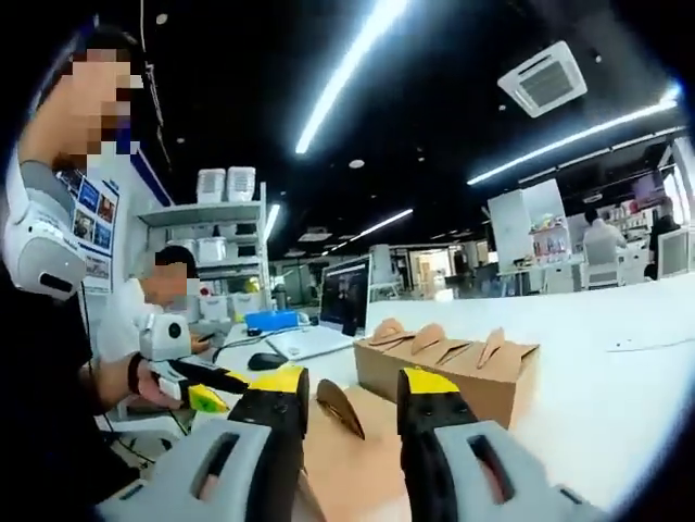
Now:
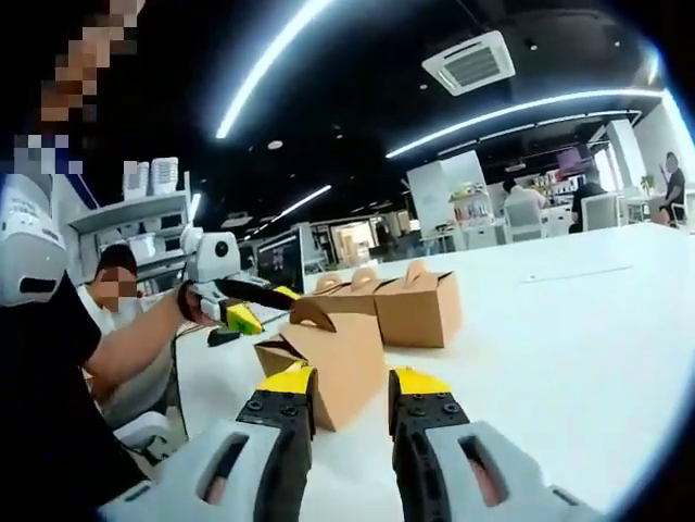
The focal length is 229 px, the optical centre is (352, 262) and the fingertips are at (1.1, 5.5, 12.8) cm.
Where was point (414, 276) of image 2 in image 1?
[492, 349]
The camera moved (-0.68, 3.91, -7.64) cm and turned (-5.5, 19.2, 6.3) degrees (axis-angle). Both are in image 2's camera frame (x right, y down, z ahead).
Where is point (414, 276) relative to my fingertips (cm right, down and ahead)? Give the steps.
In image 1: (492, 349)
Lens distortion: too large to triangulate
Estimated depth ~ 32.2 cm
Right of the camera ~ 8.9 cm
Down from the camera ~ 2.0 cm
From the fingertips = (right, down, depth) - fingertips = (8.9, 2.0, 32.2) - (1.1, 5.5, 12.8) = (7.8, -3.5, 19.4) cm
Between the fingers? no
